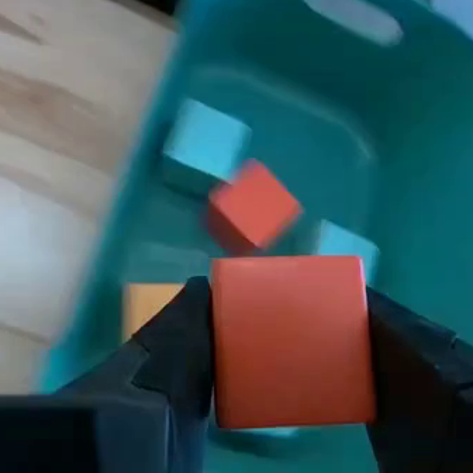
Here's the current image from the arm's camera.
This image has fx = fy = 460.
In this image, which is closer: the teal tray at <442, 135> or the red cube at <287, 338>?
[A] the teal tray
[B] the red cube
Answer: B
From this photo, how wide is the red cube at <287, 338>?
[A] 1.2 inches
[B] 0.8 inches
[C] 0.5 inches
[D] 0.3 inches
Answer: A
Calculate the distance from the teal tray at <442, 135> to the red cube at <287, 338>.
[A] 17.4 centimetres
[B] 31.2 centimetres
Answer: A
